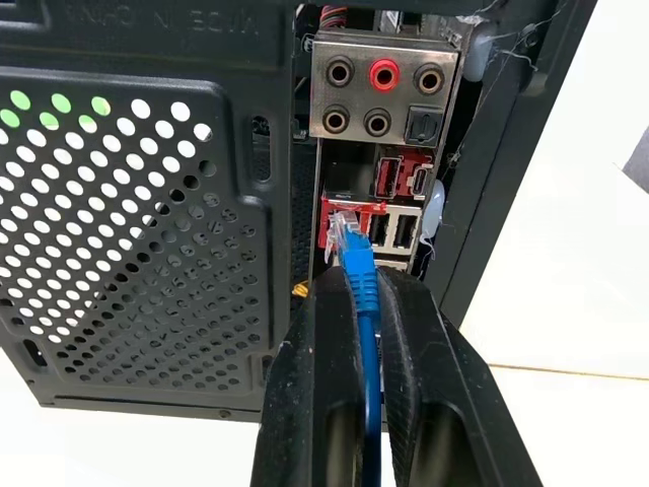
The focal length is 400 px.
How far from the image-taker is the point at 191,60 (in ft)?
0.34

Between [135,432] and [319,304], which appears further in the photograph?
[135,432]

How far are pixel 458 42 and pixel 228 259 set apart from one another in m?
0.10

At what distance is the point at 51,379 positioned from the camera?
0.618ft

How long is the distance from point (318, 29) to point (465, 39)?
37 mm

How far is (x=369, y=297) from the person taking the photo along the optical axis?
0.298 ft

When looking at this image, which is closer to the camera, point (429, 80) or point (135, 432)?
point (429, 80)

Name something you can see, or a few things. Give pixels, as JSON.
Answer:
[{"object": "blue ethernet cable", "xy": [356, 267]}]

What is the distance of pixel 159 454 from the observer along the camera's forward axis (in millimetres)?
193

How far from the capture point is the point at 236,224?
13.2 cm

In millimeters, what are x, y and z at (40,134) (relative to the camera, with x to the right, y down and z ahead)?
(-81, -31, 114)

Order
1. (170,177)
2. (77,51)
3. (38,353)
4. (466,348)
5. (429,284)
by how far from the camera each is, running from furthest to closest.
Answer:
(38,353)
(429,284)
(170,177)
(77,51)
(466,348)

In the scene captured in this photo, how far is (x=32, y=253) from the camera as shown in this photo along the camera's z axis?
5.53 inches

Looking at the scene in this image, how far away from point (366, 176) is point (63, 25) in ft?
0.29

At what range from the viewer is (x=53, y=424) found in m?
0.20

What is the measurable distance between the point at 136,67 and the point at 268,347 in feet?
0.38

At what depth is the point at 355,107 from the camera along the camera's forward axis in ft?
0.36

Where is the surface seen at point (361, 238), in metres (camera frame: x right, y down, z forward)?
(0.012, -0.001, 0.115)
